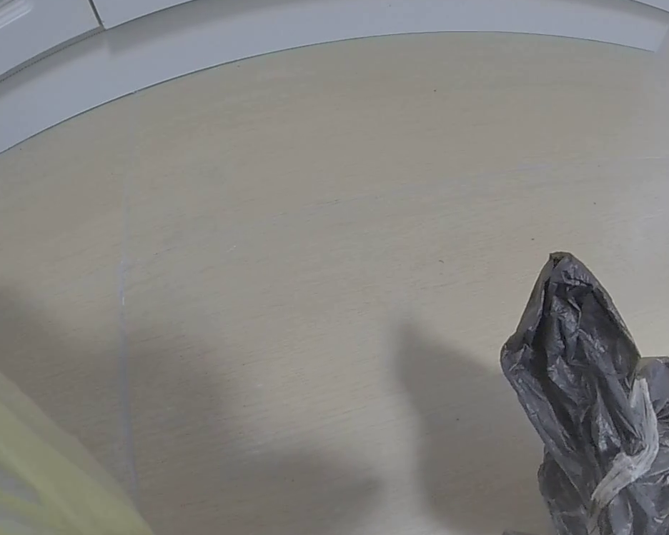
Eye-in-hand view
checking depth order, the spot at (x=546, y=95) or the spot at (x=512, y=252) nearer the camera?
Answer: The spot at (x=512, y=252) is in front.
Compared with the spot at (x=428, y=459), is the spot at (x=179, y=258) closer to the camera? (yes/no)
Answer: no
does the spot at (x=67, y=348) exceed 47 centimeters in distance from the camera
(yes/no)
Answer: no
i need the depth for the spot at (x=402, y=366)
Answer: 19 centimeters, roughly.
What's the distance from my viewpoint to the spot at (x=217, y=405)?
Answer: Maybe 18 centimeters.
